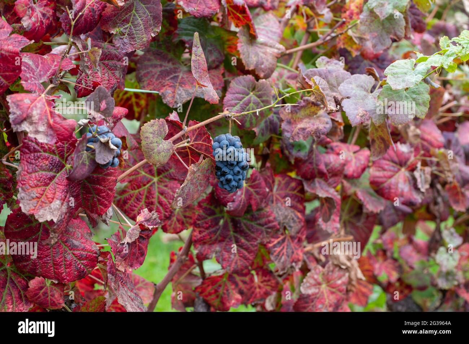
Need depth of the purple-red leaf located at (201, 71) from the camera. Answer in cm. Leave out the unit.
97.8
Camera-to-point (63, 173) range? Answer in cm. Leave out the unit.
90.3
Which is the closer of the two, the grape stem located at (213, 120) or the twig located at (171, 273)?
grape stem
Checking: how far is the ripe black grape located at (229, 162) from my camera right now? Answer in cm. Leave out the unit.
98.1
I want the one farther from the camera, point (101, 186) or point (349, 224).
point (349, 224)
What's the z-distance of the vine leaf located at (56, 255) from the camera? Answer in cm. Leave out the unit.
95.7
